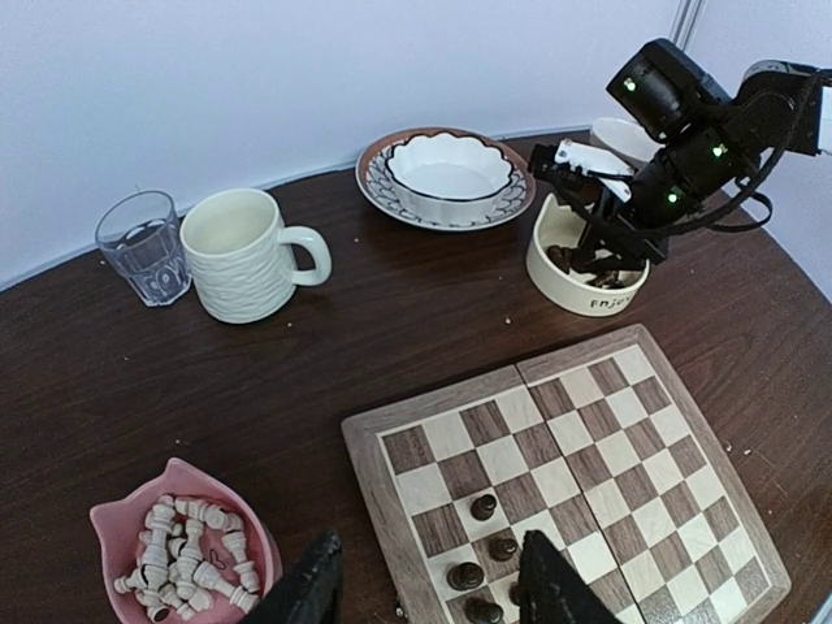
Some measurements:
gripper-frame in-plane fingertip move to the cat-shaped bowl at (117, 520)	Left 8.4 inches, down 5.1 inches
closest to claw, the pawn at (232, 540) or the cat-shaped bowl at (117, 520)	The pawn
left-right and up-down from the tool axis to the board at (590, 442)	Right 4.8 inches, down 4.8 inches
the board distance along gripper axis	7.2 inches
